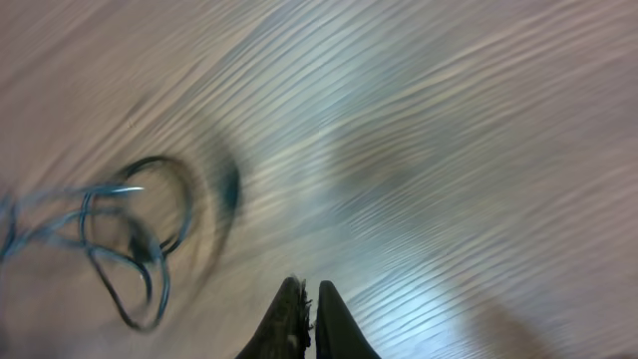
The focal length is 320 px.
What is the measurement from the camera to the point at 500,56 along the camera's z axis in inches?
11.60

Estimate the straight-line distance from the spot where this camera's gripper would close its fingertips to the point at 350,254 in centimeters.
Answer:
25.4

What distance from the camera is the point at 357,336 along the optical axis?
0.06 m

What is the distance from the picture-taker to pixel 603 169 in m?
0.30

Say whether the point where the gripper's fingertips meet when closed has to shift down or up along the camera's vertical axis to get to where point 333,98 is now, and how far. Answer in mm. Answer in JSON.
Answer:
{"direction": "up", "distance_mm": 113}

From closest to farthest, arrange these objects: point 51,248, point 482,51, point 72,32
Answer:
point 482,51, point 72,32, point 51,248

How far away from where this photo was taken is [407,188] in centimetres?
32.4

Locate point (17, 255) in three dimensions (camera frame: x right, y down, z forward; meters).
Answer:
(-0.356, 0.093, 0.382)

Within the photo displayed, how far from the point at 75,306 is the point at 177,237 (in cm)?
16.7

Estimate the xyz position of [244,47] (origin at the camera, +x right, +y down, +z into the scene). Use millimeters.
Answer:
(-70, -128, 316)

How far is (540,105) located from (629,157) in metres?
0.10

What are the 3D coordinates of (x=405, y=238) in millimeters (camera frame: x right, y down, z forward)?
(92, 63, 333)

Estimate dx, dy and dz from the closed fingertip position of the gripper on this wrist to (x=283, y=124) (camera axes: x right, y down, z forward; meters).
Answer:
(-0.032, -0.089, 0.230)

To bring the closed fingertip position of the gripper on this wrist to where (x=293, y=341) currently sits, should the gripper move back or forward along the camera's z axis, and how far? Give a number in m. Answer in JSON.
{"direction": "back", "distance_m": 0.034}

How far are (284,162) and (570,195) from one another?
28.2cm

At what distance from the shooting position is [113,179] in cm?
35.3

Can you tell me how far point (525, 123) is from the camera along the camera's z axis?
0.30 m

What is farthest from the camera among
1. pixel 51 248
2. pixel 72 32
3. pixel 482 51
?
pixel 51 248

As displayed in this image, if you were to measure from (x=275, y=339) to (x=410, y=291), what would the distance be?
1.034ft

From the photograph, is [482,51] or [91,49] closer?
[482,51]

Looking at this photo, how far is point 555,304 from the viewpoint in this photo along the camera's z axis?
13.00 inches

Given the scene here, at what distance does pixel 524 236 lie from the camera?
1.055 ft

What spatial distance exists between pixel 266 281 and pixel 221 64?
0.767 feet

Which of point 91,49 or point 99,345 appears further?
point 99,345

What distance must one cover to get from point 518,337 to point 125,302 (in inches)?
17.47

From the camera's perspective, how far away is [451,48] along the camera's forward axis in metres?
0.30

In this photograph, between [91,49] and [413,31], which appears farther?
[91,49]
